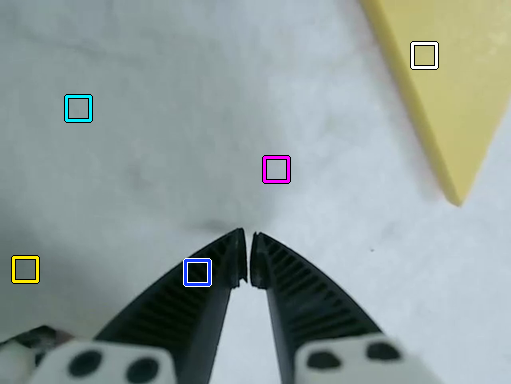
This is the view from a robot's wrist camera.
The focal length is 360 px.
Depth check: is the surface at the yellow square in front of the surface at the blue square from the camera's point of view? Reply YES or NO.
NO.
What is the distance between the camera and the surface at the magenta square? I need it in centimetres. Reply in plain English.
The z-distance from the camera to the surface at the magenta square is 12.4 cm.
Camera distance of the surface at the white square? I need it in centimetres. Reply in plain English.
The z-distance from the camera to the surface at the white square is 11.5 cm.
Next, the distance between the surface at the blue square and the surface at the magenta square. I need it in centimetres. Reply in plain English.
Measured point to point, the surface at the blue square and the surface at the magenta square are 4.3 cm apart.
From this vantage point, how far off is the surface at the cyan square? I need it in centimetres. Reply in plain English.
In this image, the depth of the surface at the cyan square is roughly 11.1 cm.
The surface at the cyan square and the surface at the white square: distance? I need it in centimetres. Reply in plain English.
The distance separating the surface at the cyan square and the surface at the white square is roughly 11.0 cm.
